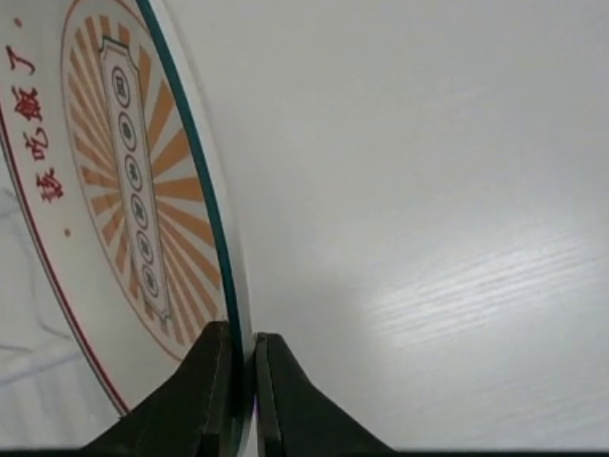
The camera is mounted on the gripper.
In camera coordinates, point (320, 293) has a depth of 0.395 meters.
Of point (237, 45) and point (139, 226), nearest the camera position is point (139, 226).
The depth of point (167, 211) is 0.173 meters.
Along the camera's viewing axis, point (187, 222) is 0.164 meters out.
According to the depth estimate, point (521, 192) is 0.400 meters from the camera.
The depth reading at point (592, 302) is 0.388 meters.
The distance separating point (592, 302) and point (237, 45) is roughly 0.275 meters.
